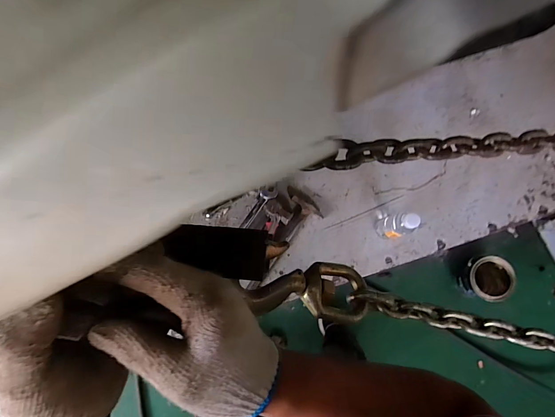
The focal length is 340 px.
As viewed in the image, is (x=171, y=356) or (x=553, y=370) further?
(x=553, y=370)

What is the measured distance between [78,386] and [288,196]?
723 mm

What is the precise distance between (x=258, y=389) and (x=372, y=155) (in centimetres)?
32.0

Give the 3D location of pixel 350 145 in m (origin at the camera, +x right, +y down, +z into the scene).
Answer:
(0.093, -0.081, 0.432)

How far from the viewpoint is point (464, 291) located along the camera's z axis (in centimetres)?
129.8

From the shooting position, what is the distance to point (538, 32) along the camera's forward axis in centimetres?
101.6

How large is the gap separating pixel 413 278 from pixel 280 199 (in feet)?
2.762

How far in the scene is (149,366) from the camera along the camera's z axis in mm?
218

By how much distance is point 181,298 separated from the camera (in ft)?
0.737

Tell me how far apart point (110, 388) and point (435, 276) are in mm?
1377

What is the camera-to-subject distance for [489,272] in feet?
4.351

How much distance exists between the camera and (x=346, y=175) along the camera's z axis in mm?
939

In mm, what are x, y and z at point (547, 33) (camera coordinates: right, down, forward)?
(805, -521, 1007)

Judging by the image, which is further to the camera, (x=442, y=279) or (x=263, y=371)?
(x=442, y=279)

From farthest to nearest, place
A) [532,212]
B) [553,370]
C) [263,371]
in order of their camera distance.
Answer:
[553,370], [532,212], [263,371]

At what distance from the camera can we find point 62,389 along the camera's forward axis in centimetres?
22.6

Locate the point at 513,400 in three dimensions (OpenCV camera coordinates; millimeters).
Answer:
(929, 753, 1327)

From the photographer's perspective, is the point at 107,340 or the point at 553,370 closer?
the point at 107,340

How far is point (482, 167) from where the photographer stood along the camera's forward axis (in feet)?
3.032

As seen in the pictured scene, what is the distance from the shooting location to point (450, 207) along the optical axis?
0.921m

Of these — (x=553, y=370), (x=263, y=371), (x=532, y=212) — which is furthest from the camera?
(x=553, y=370)

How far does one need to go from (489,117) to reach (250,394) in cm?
101.7

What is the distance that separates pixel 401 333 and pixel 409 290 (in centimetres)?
18.1
